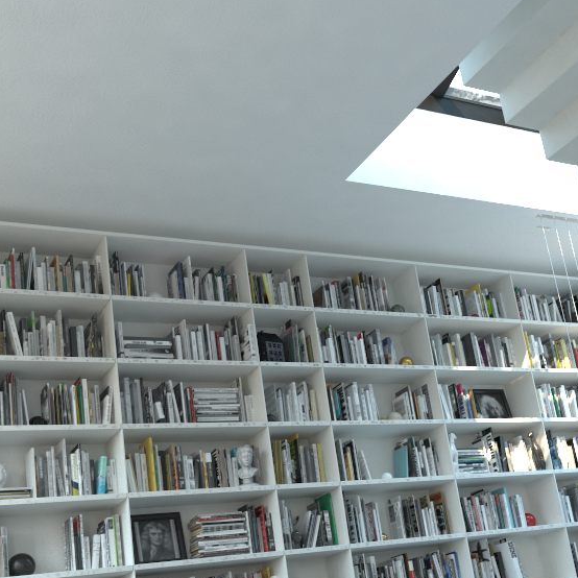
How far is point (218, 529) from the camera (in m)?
5.15
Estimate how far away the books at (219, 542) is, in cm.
513.7
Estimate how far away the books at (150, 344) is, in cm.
529.0
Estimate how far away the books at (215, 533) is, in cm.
515.2
